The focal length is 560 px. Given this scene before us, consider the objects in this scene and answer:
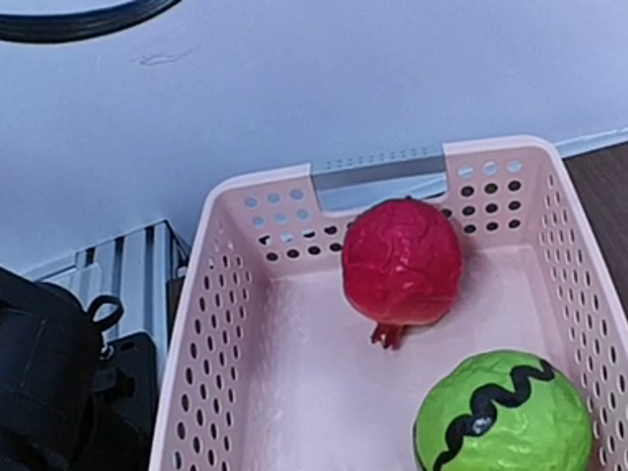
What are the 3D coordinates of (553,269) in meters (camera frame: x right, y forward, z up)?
(0.141, 0.306, -0.019)

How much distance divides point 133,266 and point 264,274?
0.416 ft

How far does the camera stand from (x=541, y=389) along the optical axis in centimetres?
20.6

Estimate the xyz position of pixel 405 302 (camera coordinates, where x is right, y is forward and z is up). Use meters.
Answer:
(0.049, 0.292, -0.036)

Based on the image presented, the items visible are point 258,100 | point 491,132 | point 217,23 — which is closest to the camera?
point 217,23

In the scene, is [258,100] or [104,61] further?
[258,100]

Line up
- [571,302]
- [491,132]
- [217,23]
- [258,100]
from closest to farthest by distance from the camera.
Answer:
[571,302] < [217,23] < [258,100] < [491,132]

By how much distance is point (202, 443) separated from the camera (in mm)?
256

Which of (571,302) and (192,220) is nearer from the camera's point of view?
(571,302)

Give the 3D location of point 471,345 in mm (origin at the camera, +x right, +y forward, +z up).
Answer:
(92, 311, -64)

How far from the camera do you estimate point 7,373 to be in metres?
0.199

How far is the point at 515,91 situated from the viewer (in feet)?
1.457

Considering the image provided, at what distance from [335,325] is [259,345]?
0.049 metres

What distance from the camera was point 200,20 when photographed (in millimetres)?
363

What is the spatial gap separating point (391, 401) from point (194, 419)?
0.110m

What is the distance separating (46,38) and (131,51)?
6.3 centimetres

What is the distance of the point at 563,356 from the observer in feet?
0.941

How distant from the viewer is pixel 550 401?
202mm

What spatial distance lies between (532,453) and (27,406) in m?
0.202

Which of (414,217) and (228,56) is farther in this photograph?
(228,56)

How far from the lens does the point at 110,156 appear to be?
0.419 metres

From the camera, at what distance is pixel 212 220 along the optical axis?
1.069 ft

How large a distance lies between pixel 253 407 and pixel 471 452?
0.151m
